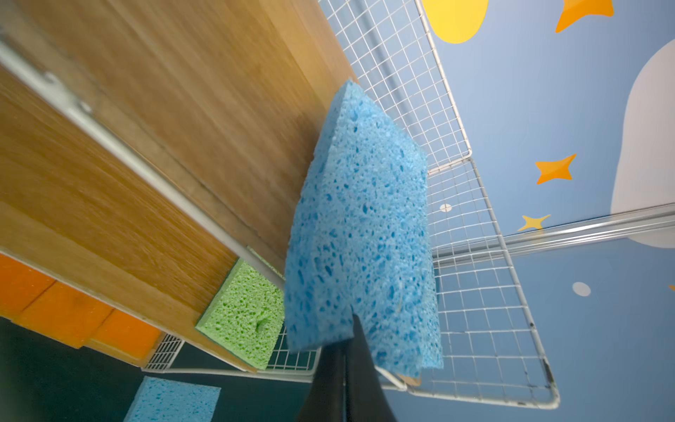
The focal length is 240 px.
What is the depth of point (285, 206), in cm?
9.4
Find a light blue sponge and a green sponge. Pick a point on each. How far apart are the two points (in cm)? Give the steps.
Light blue sponge: pixel (167, 400), depth ≈ 34.8 cm
Green sponge: pixel (242, 318), depth ≈ 21.2 cm
Gap in the image plane ≈ 24.4 cm
Depth gap = 34.8 - 21.2 = 13.6 cm
Total distance = √(gap in the image plane² + depth gap²) = √(24.4² + 13.6²) = 27.9 cm
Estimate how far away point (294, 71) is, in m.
0.129
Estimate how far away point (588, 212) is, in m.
0.482
